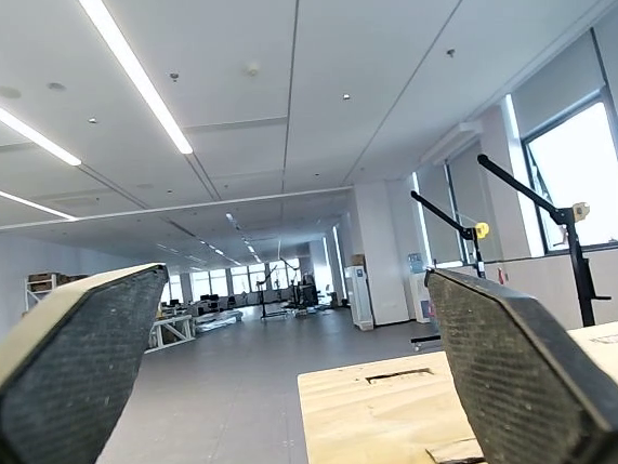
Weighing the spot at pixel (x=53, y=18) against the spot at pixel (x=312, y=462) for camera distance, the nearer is the spot at pixel (x=312, y=462).
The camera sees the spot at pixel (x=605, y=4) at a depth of 2.193m.
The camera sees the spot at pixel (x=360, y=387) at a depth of 0.550m.
